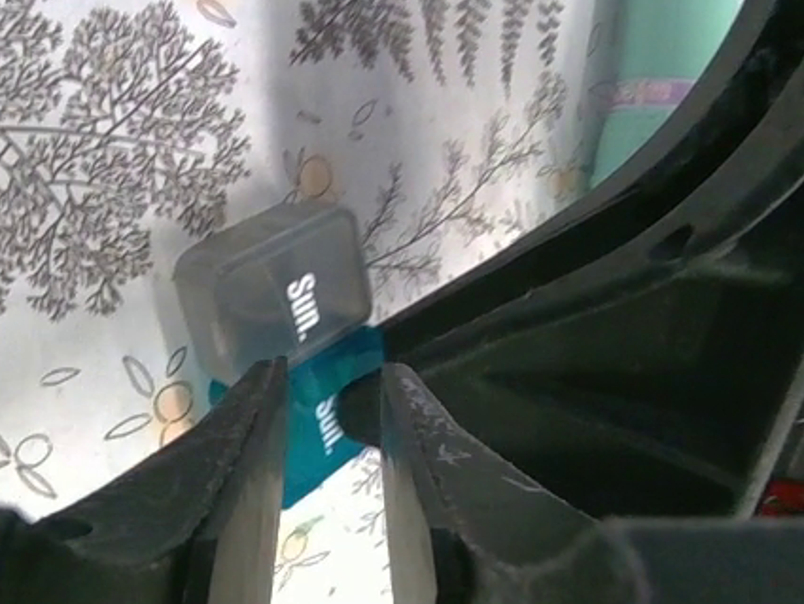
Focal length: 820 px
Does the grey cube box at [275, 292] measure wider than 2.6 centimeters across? yes
